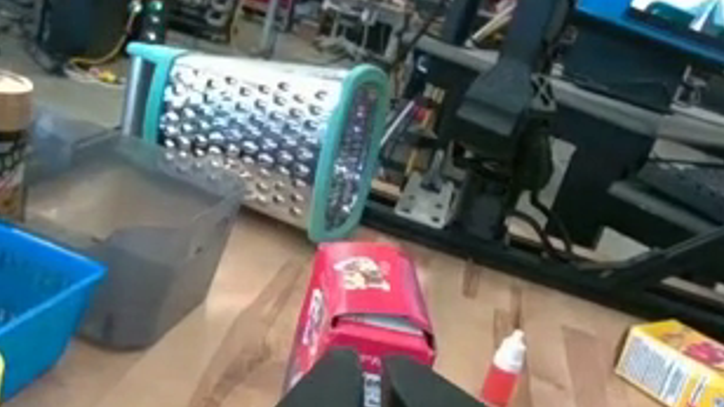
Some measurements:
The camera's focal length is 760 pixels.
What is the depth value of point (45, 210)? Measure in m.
Around 0.523 m.

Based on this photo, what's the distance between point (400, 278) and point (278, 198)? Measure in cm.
Around 38.9 cm.

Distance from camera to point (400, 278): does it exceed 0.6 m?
No.

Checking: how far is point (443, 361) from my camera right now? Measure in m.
Around 0.571 m.

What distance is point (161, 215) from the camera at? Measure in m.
Around 0.541 m.

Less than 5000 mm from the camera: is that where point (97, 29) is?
Yes.

